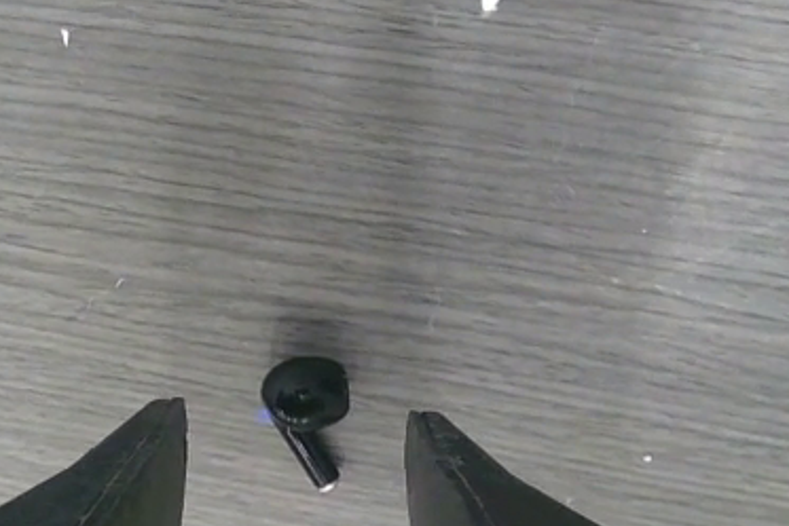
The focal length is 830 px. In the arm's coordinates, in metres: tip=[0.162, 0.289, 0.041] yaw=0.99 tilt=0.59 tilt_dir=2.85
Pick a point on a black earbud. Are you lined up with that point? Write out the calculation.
Black earbud: at (307, 398)
Going straight down, the gripper lands at: (309, 397)
Gap right in the picture ≈ -0.001 m
Gap up in the picture ≈ -0.001 m
Picture right, in the arm's axes = (cos(yaw), sin(yaw)) = (cos(0.99), sin(0.99)) = (0.549, 0.836)
Picture up, in the arm's axes = (-sin(yaw), cos(yaw)) = (-0.836, 0.549)
Move = gap right × picture right + gap up × picture up = -0.001 × (0.549, 0.836) + (-0.001) × (-0.836, 0.549) = (0.000, -0.001) m
Goal = tip + move = (0.162, 0.289) + (0.000, -0.001) = (0.162, 0.288) m
Distance to move = √(0.000² + (-0.001)²) = 0.001 m
Lined up (within 0.02 m)? 0.001 < 0.02, so yes
